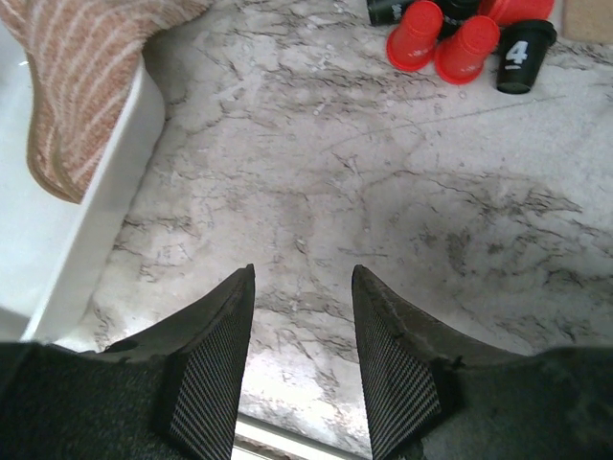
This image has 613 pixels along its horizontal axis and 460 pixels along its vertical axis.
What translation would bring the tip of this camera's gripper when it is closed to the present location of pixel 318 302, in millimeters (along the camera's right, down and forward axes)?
(13, 34, 128)

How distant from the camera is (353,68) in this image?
293 millimetres

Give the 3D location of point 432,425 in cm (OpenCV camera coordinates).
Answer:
(2.1, 3.2, 6.2)

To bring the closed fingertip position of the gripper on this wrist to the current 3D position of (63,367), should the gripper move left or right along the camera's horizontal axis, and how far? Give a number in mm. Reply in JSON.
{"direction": "left", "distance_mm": 19}

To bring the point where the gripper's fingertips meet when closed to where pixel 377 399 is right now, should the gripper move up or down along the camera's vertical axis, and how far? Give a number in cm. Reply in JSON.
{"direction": "down", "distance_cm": 2.6}

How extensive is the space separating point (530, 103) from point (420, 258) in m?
0.144

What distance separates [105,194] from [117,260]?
0.069m

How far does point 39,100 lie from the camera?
11.92 inches

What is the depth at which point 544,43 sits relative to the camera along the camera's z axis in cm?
25.5

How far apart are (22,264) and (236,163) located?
19.0cm

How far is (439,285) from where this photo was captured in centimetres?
27.1

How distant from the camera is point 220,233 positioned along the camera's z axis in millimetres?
287

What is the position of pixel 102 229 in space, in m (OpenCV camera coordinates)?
(-0.142, -0.002, 0.258)

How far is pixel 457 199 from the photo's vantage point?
0.276 metres

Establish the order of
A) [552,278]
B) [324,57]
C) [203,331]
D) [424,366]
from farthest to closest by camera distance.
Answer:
[324,57], [552,278], [203,331], [424,366]

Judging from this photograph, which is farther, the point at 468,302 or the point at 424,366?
the point at 468,302

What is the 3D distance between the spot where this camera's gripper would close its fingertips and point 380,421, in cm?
6.7

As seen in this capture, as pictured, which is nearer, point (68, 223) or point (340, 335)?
point (340, 335)

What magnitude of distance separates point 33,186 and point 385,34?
309mm

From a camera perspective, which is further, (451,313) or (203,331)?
(451,313)

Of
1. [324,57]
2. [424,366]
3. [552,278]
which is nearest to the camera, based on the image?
[424,366]

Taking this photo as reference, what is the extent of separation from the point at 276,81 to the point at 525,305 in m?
0.250

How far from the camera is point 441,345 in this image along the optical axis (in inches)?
2.95

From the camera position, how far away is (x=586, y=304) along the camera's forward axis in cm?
26.2

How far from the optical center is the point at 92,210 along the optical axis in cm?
23.3

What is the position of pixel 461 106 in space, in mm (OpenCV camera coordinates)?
(116, -95, 284)

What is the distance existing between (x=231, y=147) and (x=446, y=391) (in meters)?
0.269
